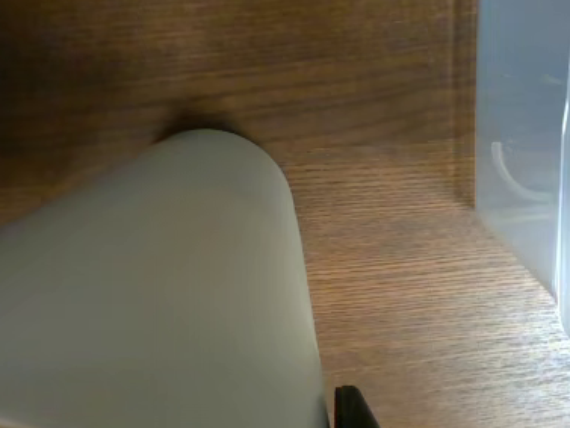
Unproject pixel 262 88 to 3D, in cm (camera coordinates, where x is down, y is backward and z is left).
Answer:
(-5.0, -20.3, 0.8)

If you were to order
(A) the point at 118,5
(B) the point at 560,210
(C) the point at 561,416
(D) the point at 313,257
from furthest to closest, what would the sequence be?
1. (C) the point at 561,416
2. (D) the point at 313,257
3. (A) the point at 118,5
4. (B) the point at 560,210

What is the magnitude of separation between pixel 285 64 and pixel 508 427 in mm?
219

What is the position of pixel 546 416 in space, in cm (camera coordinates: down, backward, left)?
(11.0, -24.9, -14.3)

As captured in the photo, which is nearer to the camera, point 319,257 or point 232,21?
point 232,21

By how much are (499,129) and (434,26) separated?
5.2 cm

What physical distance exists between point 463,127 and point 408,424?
155 millimetres

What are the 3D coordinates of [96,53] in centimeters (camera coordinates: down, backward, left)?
(-6.2, -20.0, 7.2)

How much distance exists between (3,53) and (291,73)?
110 mm

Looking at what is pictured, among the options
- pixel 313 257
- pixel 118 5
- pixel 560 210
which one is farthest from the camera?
pixel 313 257

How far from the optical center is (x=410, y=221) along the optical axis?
0.22m

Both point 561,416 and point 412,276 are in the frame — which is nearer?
point 412,276

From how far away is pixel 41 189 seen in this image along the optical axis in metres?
0.21

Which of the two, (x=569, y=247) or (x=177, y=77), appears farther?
(x=177, y=77)

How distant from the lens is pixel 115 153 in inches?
8.30

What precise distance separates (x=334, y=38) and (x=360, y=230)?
3.20 inches

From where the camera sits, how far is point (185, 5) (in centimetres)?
19.5

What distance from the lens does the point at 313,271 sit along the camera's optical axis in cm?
22.5

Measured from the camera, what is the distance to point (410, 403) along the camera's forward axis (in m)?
0.25

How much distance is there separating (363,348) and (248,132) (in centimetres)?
11.7

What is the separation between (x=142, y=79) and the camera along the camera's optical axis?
20.2 centimetres

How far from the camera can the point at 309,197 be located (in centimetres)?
21.5

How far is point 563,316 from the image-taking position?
0.13 meters
